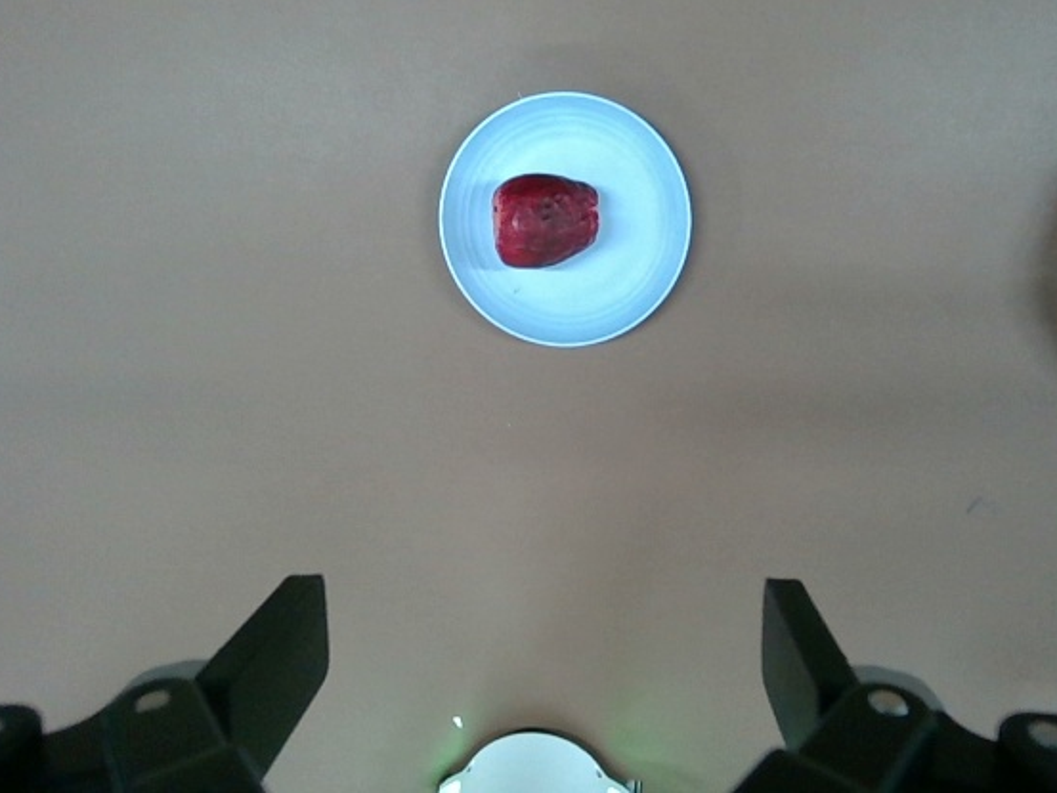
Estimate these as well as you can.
(1) Would the blue plate @ column 582, row 300 take up less room on the table than the dark red apple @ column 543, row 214?
A) no
B) yes
Solution: A) no
(2) Would a photo of the blue plate @ column 582, row 300 taken from the same distance as one of the dark red apple show it larger?
A) yes
B) no
Solution: A) yes
